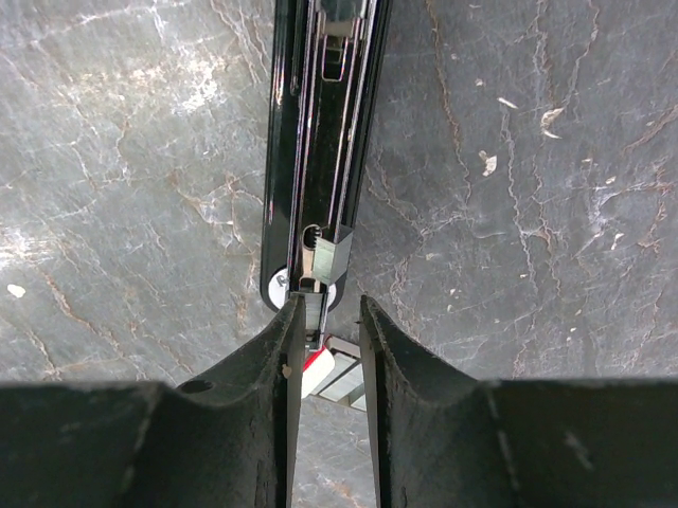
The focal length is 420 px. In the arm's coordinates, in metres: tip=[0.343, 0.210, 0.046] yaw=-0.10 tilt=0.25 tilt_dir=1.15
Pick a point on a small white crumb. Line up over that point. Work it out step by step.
Small white crumb: pixel (15, 290)
Where the gripper would land: (328, 288)
Error right in the image ≈ -0.134 m
Error up in the image ≈ -0.013 m
Image right, in the arm's axes = (cos(yaw), sin(yaw)) = (cos(-0.10), sin(-0.10)) = (0.995, -0.100)
Image up, in the arm's axes = (-sin(yaw), cos(yaw)) = (0.100, 0.995)
Move = error right · image right + error up · image up = -0.134 · (0.995, -0.100) + (-0.013) · (0.100, 0.995) = (-0.135, 0.000) m
New position = tip + move = (0.343, 0.210) + (-0.135, 0.000) = (0.208, 0.210) m
Distance to move = √((-0.135)² + 0.000²) = 0.135 m
Lined up before the move (within 0.02 m)? 0.135 ≥ 0.02, so no
